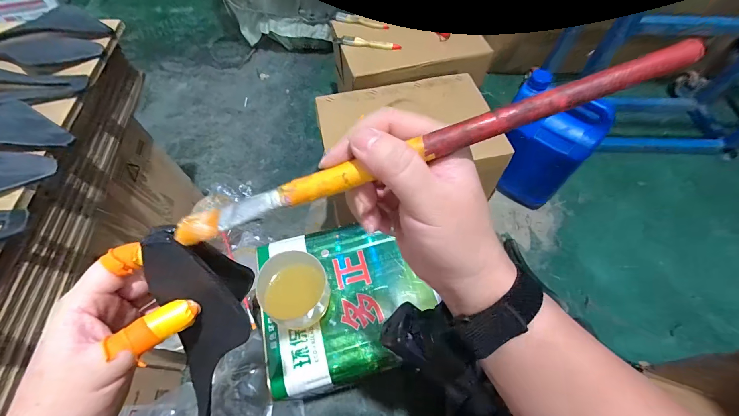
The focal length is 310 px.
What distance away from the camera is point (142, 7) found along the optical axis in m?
1.431

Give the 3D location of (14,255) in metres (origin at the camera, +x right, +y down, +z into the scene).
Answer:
(-0.394, 0.053, 0.347)

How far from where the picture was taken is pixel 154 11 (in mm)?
1450

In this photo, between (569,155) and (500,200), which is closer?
(569,155)

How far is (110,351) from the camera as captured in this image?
0.189m

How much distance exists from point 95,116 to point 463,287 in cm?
57.5

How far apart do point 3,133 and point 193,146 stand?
1.859ft

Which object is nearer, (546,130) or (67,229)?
(67,229)

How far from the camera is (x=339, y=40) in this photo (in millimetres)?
759

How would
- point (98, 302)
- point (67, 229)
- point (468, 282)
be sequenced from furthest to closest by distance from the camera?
point (67, 229) > point (98, 302) > point (468, 282)

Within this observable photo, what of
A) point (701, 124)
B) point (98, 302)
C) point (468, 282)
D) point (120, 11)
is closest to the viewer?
point (468, 282)

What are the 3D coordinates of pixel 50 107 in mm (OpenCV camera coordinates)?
(-427, -135, 419)

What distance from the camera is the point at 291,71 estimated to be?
1098mm

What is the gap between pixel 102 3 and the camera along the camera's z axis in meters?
1.336

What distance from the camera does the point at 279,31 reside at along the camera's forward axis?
42.58 inches

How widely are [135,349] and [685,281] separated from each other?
108.4 cm

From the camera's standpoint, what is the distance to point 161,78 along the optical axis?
44.50 inches

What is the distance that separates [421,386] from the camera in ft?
1.953

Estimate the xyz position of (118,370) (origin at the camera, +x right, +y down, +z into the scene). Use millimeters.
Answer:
(-153, 99, 191)

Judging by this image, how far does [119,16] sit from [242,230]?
1.415 m

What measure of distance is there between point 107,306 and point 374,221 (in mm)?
194

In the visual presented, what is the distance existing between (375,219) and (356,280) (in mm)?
311
